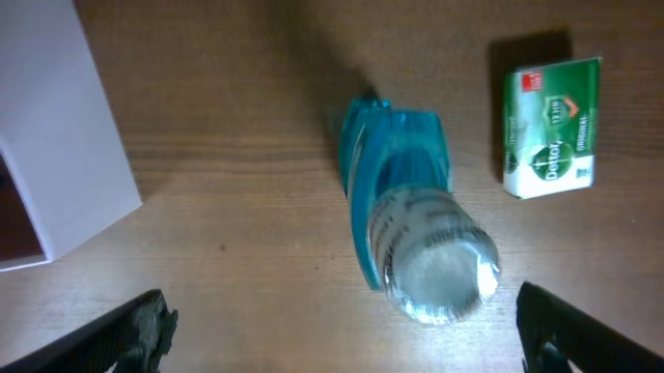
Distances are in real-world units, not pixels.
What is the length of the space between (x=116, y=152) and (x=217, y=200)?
0.078m

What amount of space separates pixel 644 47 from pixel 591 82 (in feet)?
0.216

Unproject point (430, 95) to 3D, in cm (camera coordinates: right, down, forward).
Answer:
(7.3, -6.5, 24.3)

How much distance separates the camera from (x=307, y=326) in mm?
299

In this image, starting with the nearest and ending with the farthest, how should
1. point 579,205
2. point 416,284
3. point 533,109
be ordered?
1. point 416,284
2. point 533,109
3. point 579,205

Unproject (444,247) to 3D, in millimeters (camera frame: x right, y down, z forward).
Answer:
(29, 15, 84)

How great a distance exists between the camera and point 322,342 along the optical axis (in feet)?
0.998

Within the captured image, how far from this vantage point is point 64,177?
0.610 feet

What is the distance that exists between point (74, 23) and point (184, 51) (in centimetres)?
6.9

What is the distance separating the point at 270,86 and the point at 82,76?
0.121m

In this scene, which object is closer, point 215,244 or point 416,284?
point 416,284

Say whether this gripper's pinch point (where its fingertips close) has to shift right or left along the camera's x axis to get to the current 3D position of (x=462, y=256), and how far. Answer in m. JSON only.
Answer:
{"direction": "right", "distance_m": 0.034}

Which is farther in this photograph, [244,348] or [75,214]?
[244,348]

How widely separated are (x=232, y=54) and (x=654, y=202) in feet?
1.131

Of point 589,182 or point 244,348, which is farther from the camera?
point 244,348

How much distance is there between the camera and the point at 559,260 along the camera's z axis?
0.922 feet

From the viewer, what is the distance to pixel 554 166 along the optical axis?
22.6cm

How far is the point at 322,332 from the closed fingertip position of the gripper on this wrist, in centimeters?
22.8

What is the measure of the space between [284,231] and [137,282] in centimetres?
13.7

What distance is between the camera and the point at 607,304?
0.293 m

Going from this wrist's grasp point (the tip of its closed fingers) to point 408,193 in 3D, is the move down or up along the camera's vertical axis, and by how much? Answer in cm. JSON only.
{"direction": "up", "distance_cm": 3.2}

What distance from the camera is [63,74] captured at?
200 millimetres

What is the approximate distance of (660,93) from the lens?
0.242 m

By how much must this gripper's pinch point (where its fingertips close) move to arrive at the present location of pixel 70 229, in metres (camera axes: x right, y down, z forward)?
(-0.143, -0.011, 0.089)

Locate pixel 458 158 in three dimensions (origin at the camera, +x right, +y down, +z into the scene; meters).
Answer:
(0.098, -0.021, 0.255)

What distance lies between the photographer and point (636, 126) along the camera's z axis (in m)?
0.249

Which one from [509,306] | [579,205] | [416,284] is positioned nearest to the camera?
[416,284]
